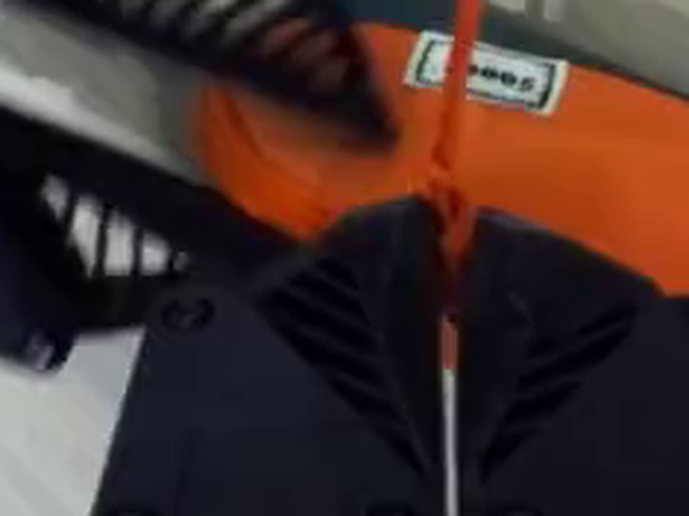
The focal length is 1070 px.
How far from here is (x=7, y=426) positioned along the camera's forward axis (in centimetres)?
37.8

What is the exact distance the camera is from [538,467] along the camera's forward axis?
12.2 cm

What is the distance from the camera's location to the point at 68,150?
207 millimetres

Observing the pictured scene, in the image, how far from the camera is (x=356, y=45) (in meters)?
0.215

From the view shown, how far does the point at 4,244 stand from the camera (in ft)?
0.659

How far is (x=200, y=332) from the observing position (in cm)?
14.9

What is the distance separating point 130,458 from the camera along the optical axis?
0.430 ft

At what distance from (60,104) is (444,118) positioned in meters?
0.149

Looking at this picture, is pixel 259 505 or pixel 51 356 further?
pixel 51 356

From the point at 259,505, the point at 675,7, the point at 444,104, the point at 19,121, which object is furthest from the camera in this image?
the point at 675,7

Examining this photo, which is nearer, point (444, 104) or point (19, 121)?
point (19, 121)

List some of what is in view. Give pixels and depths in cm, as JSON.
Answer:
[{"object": "white label", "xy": [485, 77], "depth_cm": 25.2}]

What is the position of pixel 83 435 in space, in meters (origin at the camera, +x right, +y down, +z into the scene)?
(-0.085, 0.058, 0.372)

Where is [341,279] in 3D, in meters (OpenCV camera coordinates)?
(0.000, 0.003, 0.166)

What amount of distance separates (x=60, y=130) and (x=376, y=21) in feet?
0.318

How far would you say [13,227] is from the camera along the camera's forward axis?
0.202 metres

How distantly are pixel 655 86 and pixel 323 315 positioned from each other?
14.0 centimetres
